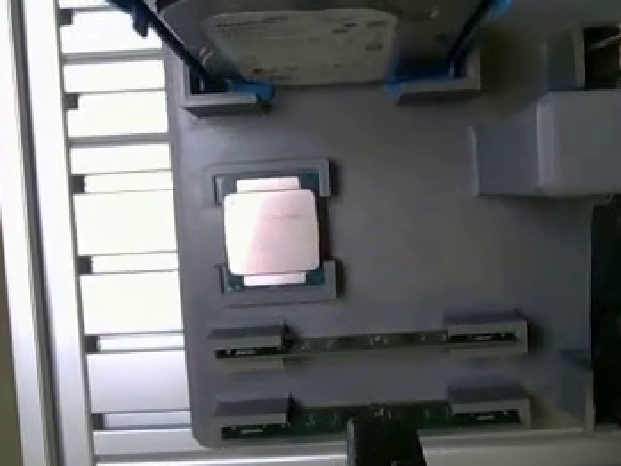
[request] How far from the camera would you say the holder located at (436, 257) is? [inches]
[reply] Approx. 13.0 in
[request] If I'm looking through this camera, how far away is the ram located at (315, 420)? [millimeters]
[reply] Approx. 327 mm
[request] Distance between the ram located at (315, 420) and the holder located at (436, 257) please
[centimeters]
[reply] Approx. 9.6 cm
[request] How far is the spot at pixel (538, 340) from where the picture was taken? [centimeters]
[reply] Approx. 33.0 cm
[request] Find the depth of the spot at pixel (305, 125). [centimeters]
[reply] Approx. 33.0 cm
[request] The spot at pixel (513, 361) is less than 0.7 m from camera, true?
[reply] Yes
